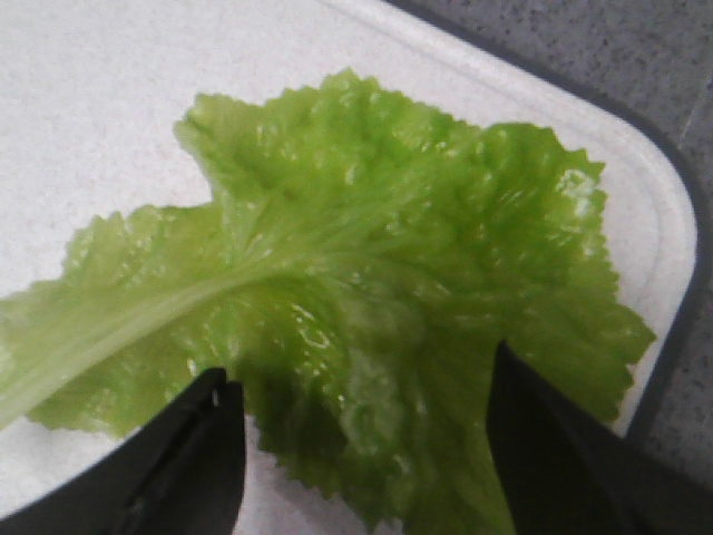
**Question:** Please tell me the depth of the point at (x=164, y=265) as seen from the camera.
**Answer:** 5.1in

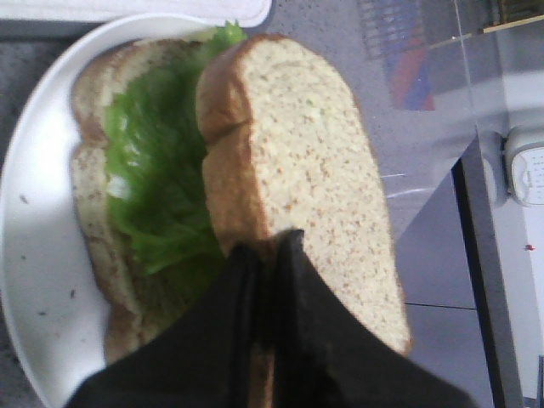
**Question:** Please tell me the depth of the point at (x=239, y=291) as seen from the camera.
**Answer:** 3.7in

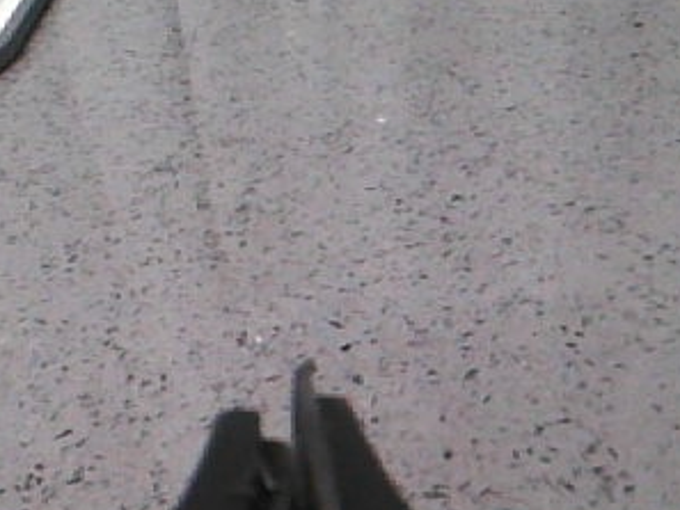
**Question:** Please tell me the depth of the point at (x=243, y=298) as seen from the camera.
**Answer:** 10.5in

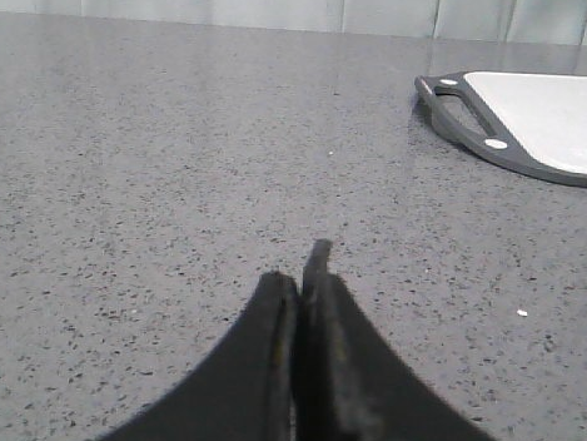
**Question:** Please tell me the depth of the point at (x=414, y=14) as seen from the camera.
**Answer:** 29.1in

